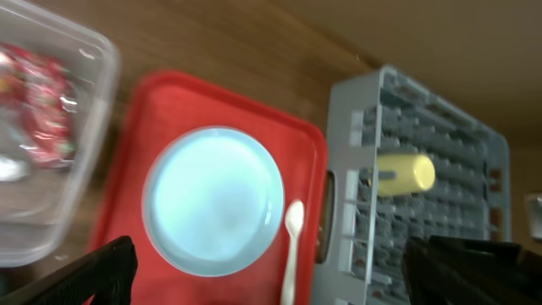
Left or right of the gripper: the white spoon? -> right
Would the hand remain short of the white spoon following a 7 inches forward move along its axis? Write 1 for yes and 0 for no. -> 1
